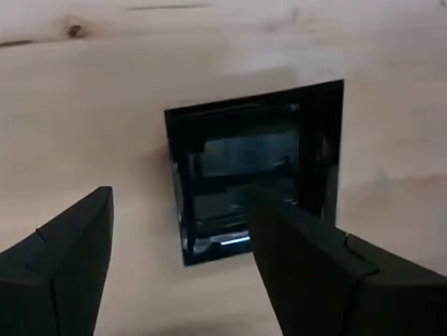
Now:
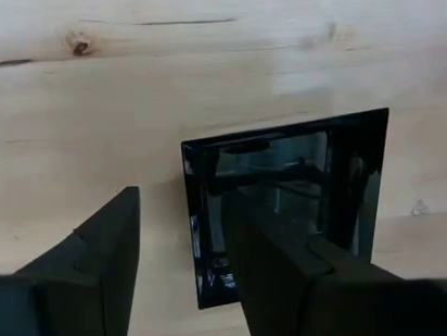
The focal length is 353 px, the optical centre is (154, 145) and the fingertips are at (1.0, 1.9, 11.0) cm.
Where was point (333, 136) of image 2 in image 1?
[296, 105]
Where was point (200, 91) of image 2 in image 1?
[179, 68]
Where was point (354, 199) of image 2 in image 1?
[322, 169]
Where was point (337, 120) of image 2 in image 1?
[301, 91]
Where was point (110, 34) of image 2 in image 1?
[100, 18]
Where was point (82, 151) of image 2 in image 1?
[77, 125]
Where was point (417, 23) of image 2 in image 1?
[368, 7]
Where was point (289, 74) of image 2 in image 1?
[256, 53]
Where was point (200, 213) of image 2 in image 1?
[184, 181]
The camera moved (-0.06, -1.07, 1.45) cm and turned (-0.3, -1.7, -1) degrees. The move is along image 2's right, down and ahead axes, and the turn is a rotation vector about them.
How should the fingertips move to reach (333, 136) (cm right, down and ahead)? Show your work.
In image 1: (296, 105)
Lens distortion: small
Without the rotation = (296, 105) rotated by (0.3, 1.7, 1) degrees = (309, 105)
Parallax in y = 105 - 136 = -31 px
Pixels from centre = 105 - 145 = -40 px
Depth = (focal length * move down - pixels from centre * move ahead) / parallax = (353 * (-1.07) - (-40) * 1.45) / (-31) = (-377.71 - (-58)) / (-31) = -319.71 / (-31) = 10.3 cm
Right of the camera = (x - centre x) * depth / focal length = (333 - 154) * 10.3 / 353 = 5.2 cm
Down from the camera = (y - centre y) * depth / focal length = (136 - 145) * 10.3 / 353 = -0.3 cm
Offset = (right, down, depth) - fingertips = (5.2, -0.3, 10.3) - (1.0, 1.9, 11.0) = (4.2, -2.2, -0.7) cm
Would closing now pinch that exact spot? no
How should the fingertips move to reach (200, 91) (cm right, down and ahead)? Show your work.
In image 1: (179, 68)
Lens distortion: small
Without the rotation = (179, 68) rotated by (0.3, 1.7, 1) degrees = (191, 66)
Parallax in y = 66 - 91 = -25 px
Pixels from centre = 66 - 145 = -79 px
Depth = (focal length * move down - pixels from centre * move ahead) / parallax = (353 * (-1.07) - (-79) * 1.45) / (-25) = (-377.71 - (-114.55)) / (-25) = -263.16 / (-25) = 10.5 cm
Right of the camera = (x - centre x) * depth / focal length = (200 - 154) * 10.5 / 353 = 1.4 cm
Down from the camera = (y - centre y) * depth / focal length = (91 - 145) * 10.5 / 353 = -1.6 cm
Offset = (right, down, depth) - fingertips = (1.4, -1.6, 10.5) - (1.0, 1.9, 11.0) = (0.4, -3.5, -0.5) cm
Would closing now pinch that exact spot? no
